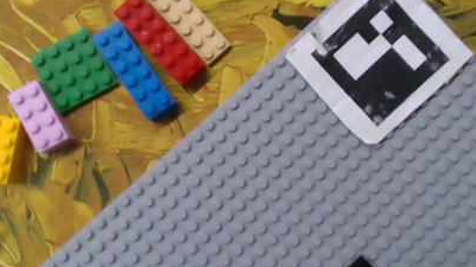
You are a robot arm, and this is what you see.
Edge to edge, how wide is the blue brick at pixel column 119, row 49 (inches)? Format: JSON Answer: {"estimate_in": 0.6}
What size is the blue brick at pixel column 119, row 49 along its longest edge (inches)? Format: JSON Answer: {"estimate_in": 2.0}
Could you tell me whether the black-and-white square marker at pixel column 378, row 53 would fit into a gap 2 inches wide? Format: JSON Answer: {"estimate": false}
